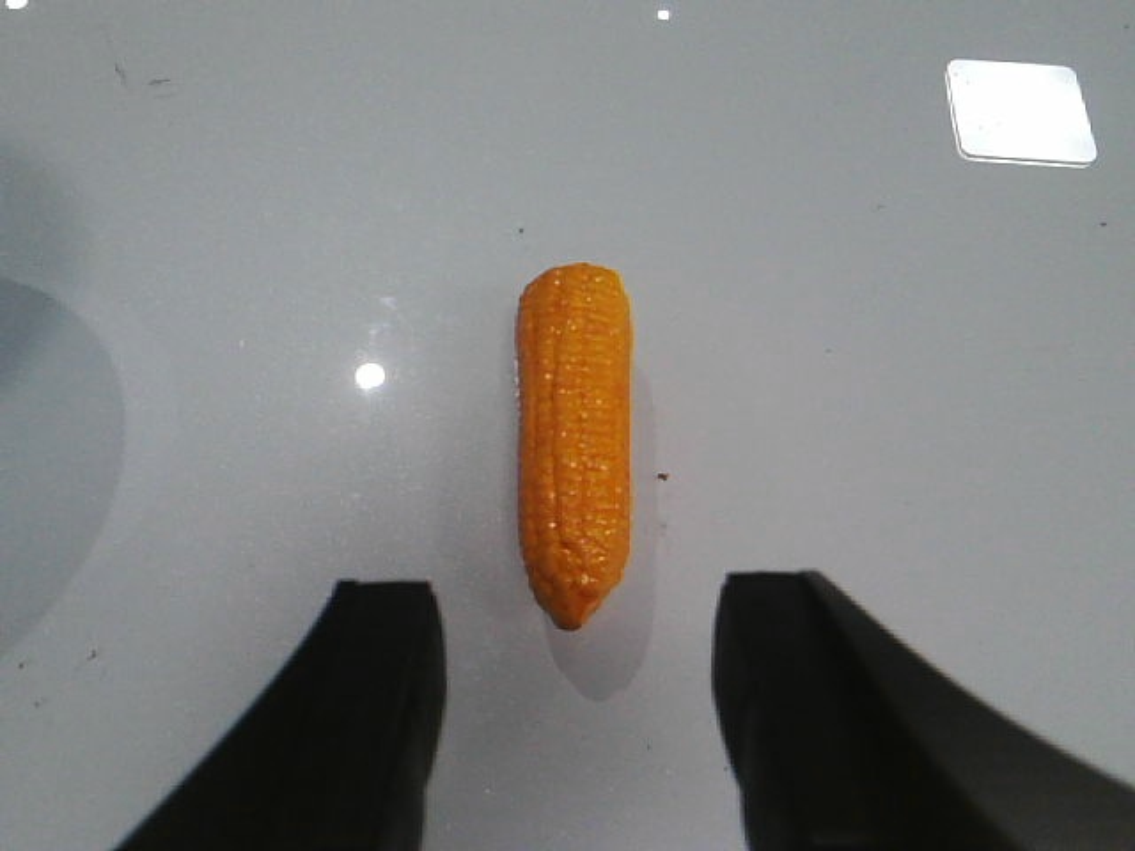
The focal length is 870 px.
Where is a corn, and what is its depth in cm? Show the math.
Pixel: (573, 320)
Edges: (574, 265), (574, 628)
Span in the image = 628 - 265 = 363 px
Physical span ≈ 13.3 cm
Distance from the camera = focal length * physical span / span in the image = 870 * 13.3 / 363 = 31.9 cm
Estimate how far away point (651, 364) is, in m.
0.357
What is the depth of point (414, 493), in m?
0.328
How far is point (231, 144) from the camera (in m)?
0.411
